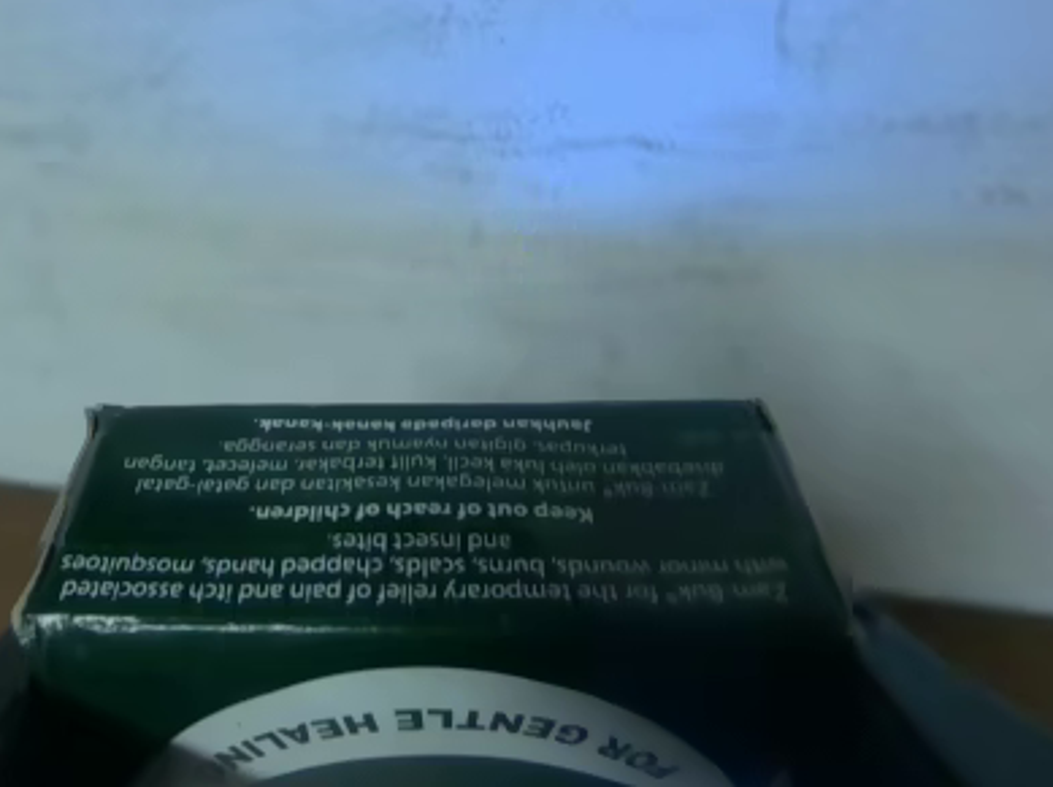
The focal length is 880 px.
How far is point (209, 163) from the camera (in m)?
0.193
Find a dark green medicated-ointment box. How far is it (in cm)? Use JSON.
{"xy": [393, 593], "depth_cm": 6.0}
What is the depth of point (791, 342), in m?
0.181
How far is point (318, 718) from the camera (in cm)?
6.2
